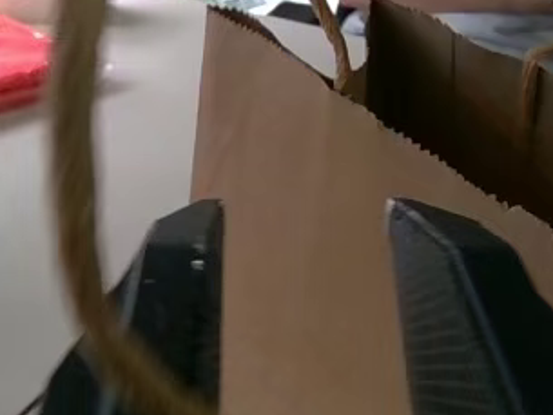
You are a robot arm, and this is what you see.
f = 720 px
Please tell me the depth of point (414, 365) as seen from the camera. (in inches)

3.3

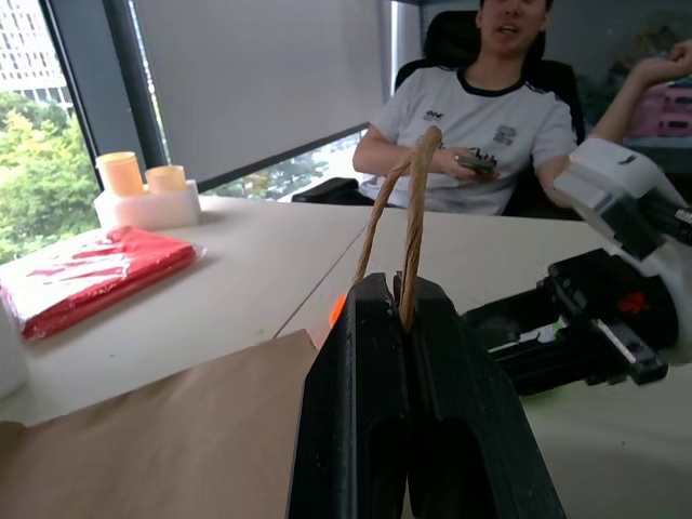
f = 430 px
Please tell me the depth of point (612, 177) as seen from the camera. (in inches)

6.8

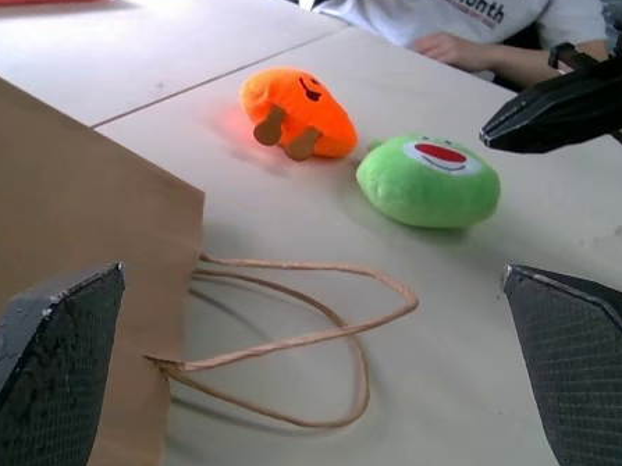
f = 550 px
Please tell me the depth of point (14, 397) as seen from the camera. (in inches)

2.3

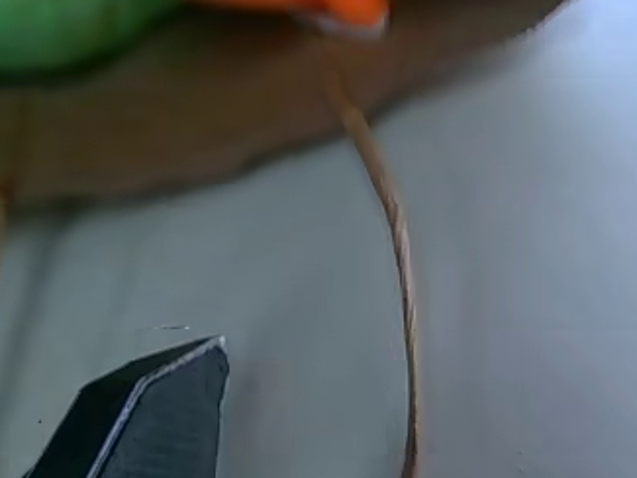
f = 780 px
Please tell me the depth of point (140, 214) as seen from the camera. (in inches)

6.3

